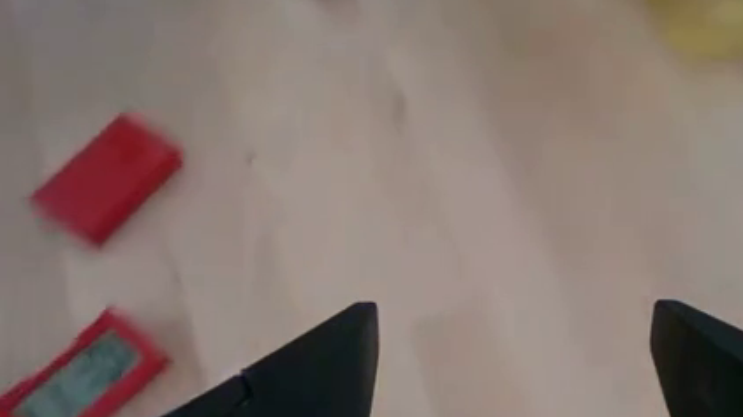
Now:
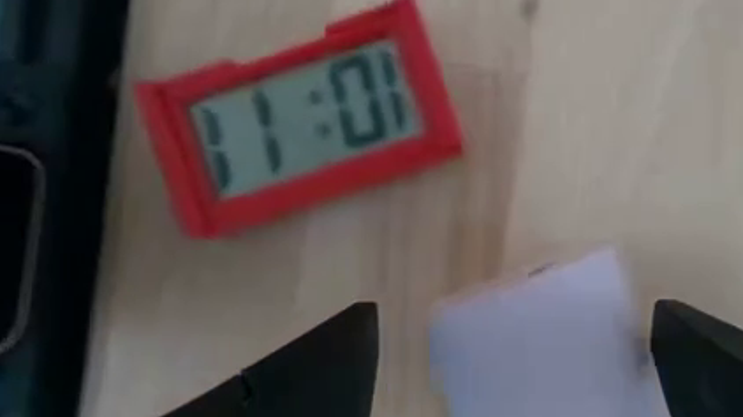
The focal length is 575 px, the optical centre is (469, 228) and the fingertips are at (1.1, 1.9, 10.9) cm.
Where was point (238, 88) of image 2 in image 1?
[37, 388]
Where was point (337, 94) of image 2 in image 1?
[92, 364]
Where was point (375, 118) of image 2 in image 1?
[117, 366]
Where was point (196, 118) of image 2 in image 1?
[19, 411]
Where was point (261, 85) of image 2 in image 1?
[49, 381]
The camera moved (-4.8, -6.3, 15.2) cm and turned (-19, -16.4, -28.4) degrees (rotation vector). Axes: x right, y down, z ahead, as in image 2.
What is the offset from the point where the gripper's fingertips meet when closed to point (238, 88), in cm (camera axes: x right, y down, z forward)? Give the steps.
In image 1: (37, 388)
Lens distortion: small
With the camera's turn undone = (37, 388) rotated by (19, 16.4, 28.4) degrees = (268, 34)
Disparity in y = 34 - 88 = -54 px
Pixels from centre = 34 - 228 = -194 px
Depth = (focal length * move down - pixels from centre * move ahead) / disparity = (575 * (-6.3) - (-194) * 15.2) / (-54) = (-3622.5 - (-2948.8)) / (-54) = -673.7 / (-54) = 12.5 cm
Right of the camera = (x - centre x) * depth / focal length = (238 - 469) * 12.5 / 575 = -5.0 cm
Down from the camera = (y - centre y) * depth / focal length = (88 - 228) * 12.5 / 575 = -3.0 cm
Offset = (right, down, depth) - fingertips = (-5.0, -3.0, 12.5) - (1.1, 1.9, 10.9) = (-6.1, -4.9, 1.6) cm
Between the fingers? no
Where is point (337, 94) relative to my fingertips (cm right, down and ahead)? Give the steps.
In image 1: (92, 364)
Lens distortion: small
With the camera's turn undone = (92, 364) rotated by (19, 16.4, 28.4) degrees = (312, 35)
Disparity in y = 35 - 94 = -59 px
Pixels from centre = 35 - 228 = -193 px
Depth = (focal length * move down - pixels from centre * move ahead) / disparity = (575 * (-6.3) - (-193) * 15.2) / (-59) = (-3622.5 - (-2933.6)) / (-59) = -688.9 / (-59) = 11.7 cm
Right of the camera = (x - centre x) * depth / focal length = (337 - 469) * 11.7 / 575 = -2.7 cm
Down from the camera = (y - centre y) * depth / focal length = (94 - 228) * 11.7 / 575 = -2.7 cm
Offset = (right, down, depth) - fingertips = (-2.7, -2.7, 11.7) - (1.1, 1.9, 10.9) = (-3.8, -4.6, 0.8) cm
Between the fingers? no
